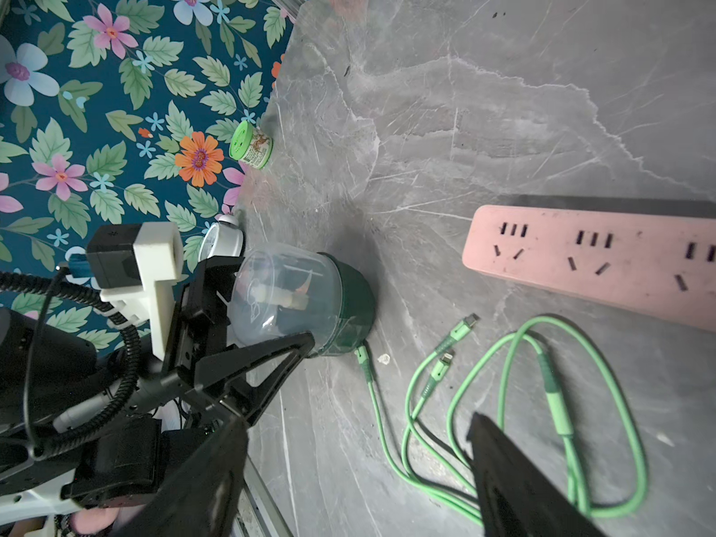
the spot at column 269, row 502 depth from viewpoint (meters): 0.336
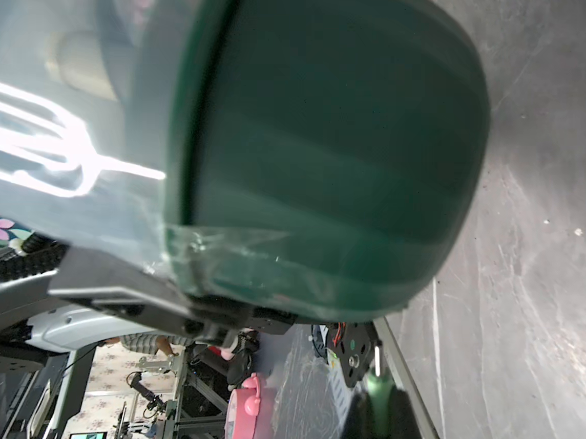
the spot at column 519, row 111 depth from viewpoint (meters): 0.217
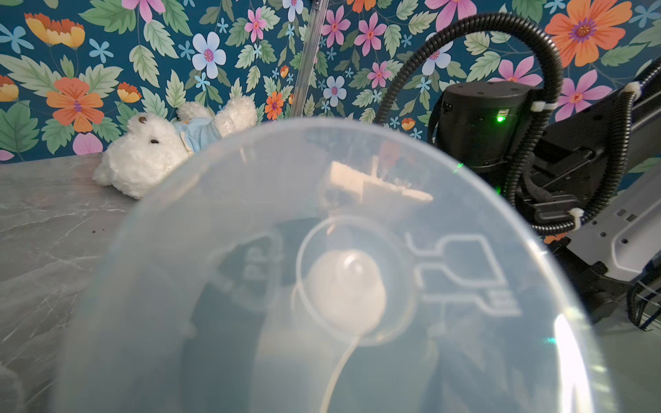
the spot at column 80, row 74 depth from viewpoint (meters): 0.377
